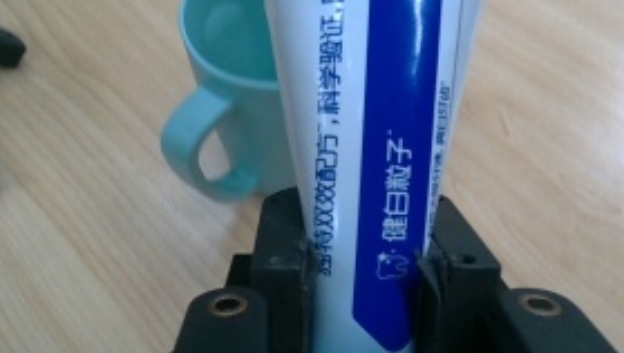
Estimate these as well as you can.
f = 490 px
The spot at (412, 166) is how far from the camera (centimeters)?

7.9 centimeters

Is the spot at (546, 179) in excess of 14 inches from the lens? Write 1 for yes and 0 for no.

0

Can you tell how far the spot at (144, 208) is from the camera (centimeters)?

26.4 centimeters

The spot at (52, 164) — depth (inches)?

11.0 inches

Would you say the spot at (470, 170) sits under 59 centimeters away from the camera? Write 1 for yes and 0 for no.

1

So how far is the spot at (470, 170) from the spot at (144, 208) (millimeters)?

184 millimeters

